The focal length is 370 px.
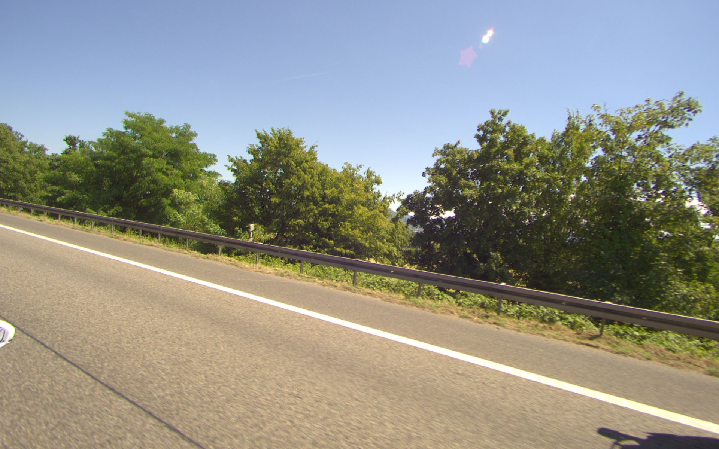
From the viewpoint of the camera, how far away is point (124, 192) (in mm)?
27238

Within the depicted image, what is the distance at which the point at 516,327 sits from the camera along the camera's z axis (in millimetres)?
7601

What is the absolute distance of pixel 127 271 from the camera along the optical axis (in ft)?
28.3

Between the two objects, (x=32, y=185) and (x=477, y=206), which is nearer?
(x=477, y=206)

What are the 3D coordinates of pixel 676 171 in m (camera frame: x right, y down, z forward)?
(9.13, -1.76, 10.68)

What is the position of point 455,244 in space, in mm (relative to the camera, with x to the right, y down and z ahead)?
(3437, 356, 13406)

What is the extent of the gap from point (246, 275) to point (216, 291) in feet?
9.20

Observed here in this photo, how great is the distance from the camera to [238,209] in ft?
59.1

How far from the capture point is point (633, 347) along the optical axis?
745cm

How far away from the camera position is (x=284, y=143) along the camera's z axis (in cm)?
1802

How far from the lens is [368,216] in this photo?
18.2 m

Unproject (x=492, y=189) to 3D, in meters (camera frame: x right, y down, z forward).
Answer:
(4.54, -1.50, 12.77)

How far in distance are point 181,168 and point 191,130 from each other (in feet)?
11.4

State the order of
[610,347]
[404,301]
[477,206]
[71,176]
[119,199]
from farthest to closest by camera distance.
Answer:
[119,199] → [71,176] → [477,206] → [404,301] → [610,347]

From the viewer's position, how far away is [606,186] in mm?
12202

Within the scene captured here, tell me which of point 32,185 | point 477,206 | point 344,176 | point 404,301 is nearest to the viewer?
point 404,301

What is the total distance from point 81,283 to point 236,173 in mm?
13566

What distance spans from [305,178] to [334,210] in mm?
2122

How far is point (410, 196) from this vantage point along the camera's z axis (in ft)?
48.6

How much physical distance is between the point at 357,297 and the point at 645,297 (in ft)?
29.2

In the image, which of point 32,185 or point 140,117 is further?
point 32,185

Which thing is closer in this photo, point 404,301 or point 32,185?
point 404,301

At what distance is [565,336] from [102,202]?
94.8ft
